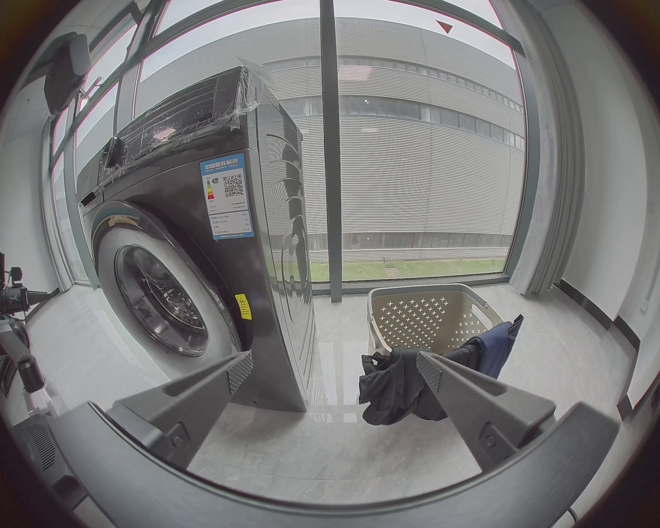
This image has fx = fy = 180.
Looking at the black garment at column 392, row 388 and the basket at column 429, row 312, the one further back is the basket.
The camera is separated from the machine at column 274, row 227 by 284 millimetres.
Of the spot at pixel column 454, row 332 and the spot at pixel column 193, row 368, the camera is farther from the spot at pixel column 454, row 332.
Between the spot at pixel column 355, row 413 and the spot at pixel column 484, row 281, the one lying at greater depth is the spot at pixel column 484, row 281.
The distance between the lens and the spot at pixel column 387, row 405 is 315 millimetres.
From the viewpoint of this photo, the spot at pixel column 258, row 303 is 277 millimetres away.
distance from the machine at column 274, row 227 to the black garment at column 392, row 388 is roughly 386 millimetres
